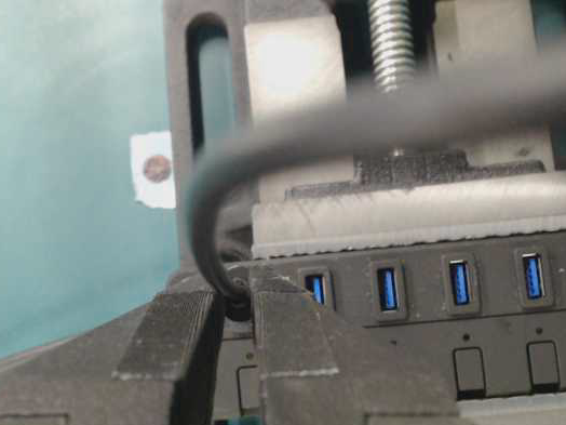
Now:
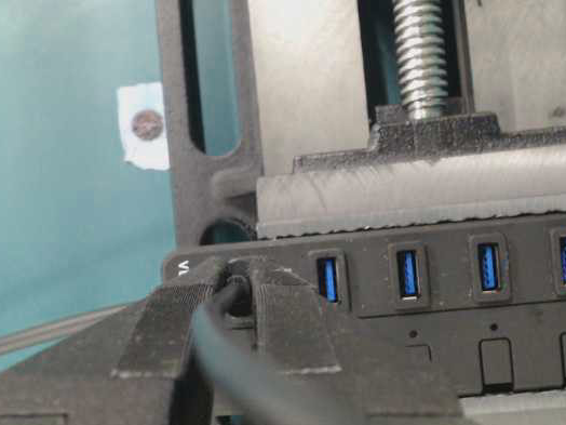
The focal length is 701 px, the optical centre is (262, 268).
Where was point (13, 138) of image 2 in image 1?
[35, 181]
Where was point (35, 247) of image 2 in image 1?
[51, 278]
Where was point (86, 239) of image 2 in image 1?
[99, 271]
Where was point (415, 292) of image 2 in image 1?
[394, 306]
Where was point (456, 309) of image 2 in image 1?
[431, 322]
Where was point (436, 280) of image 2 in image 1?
[413, 295]
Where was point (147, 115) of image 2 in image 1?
[157, 159]
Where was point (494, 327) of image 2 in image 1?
[466, 337]
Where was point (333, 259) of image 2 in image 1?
[320, 276]
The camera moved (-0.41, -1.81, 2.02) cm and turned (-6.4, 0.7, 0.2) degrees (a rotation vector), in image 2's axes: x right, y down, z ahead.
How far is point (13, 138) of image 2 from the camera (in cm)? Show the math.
In image 1: (35, 181)
Lens distortion: small
Without the rotation = (35, 181) rotated by (6.4, -0.7, -0.2) degrees = (20, 100)
Disparity in y = 100 - 138 = -38 px
Pixels from centre = 100 - 268 = -168 px
Depth = (focal length * move down - pixels from centre * move ahead) / disparity = (701 * (-1.81) - (-168) * 2.02) / (-38) = (-1268.81 - (-339.36)) / (-38) = -929.45 / (-38) = 24.5 cm
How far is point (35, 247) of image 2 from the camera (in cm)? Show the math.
In image 1: (51, 278)
Lens distortion: small
Without the rotation = (51, 278) rotated by (6.4, -0.7, -0.2) degrees = (41, 200)
Disparity in y = 200 - 247 = -47 px
Pixels from centre = 200 - 268 = -68 px
Depth = (focal length * move down - pixels from centre * move ahead) / disparity = (701 * (-1.81) - (-68) * 2.02) / (-47) = (-1268.81 - (-137.36)) / (-47) = -1131.45 / (-47) = 24.1 cm
